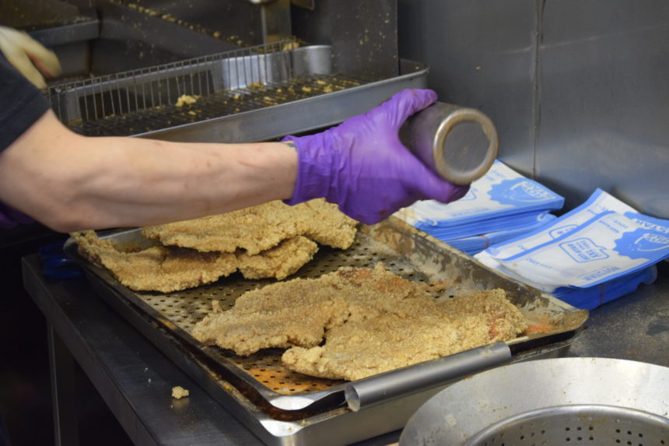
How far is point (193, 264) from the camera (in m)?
1.50
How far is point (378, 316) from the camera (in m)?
1.34
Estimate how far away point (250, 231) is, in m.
1.55
